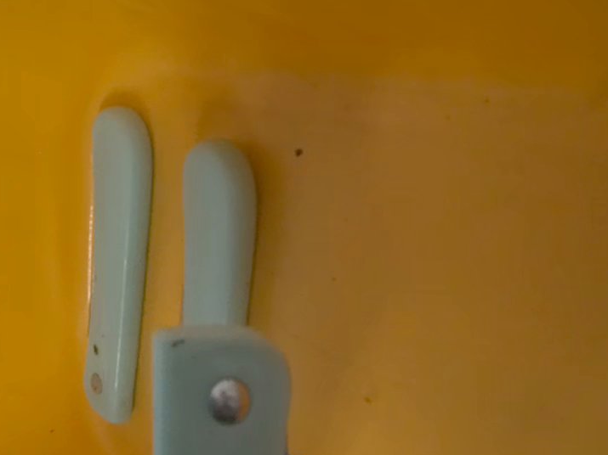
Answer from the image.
Q: Find the depth of point (55,42). Roughly is fine. Tell me briefly.
A: 15 cm from the camera.
Q: Find the depth of point (510,206). Roughly is fine. Tell me briefly.
A: 11 cm from the camera.
Q: Find the depth of point (242,160). Roughly is fine. Tell me briefly.
A: 14 cm from the camera.
Q: Find the depth of point (441,167). Roughly is fine. Tell me briefly.
A: 12 cm from the camera.
Q: Find the depth of point (409,353). Roughly is fine. Tell me briefly.
A: 13 cm from the camera.
